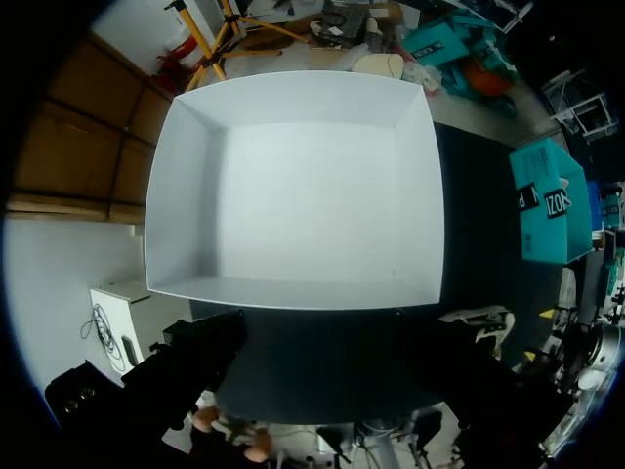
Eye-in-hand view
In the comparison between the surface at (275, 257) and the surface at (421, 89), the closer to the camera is the surface at (421, 89).
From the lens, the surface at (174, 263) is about 27.2 centimetres away.
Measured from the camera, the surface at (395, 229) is 34.3 centimetres away.
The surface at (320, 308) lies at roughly 20.6 centimetres from the camera.
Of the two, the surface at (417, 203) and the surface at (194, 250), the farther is the surface at (194, 250).
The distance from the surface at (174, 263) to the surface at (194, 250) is 6.4 centimetres.
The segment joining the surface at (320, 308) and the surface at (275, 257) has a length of 16.3 centimetres.
